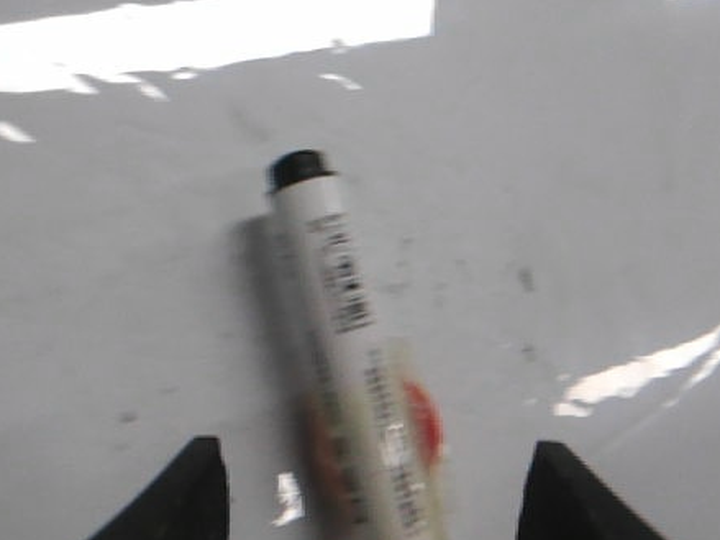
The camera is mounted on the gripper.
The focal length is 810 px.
**Question:** From the jaws, how far left or right is the marker?
**Answer:** left 0.2 in

**Question:** what is distance of the marker to the camera
**Answer:** 6.7 in

